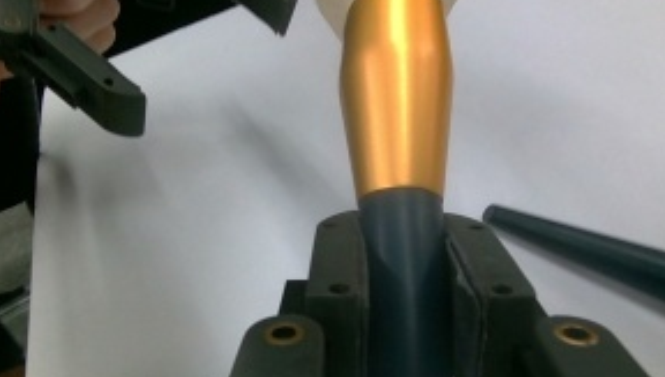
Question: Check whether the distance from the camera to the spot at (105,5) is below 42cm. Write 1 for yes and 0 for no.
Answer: 1

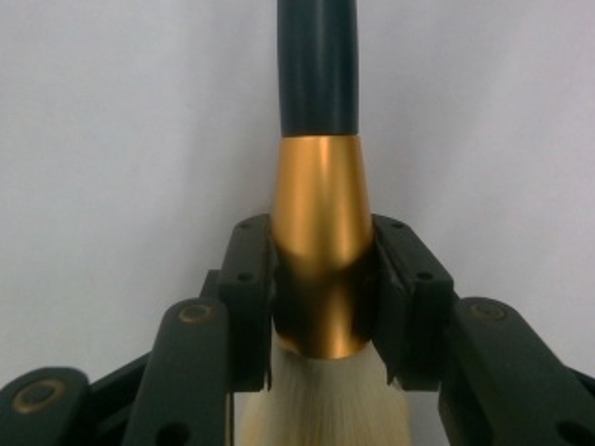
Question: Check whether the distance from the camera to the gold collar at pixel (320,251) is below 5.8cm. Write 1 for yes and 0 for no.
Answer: 0

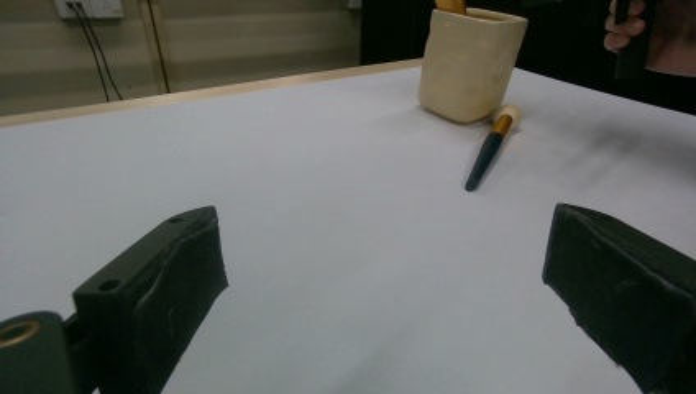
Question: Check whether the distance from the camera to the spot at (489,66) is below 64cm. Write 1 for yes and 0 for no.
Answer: 1

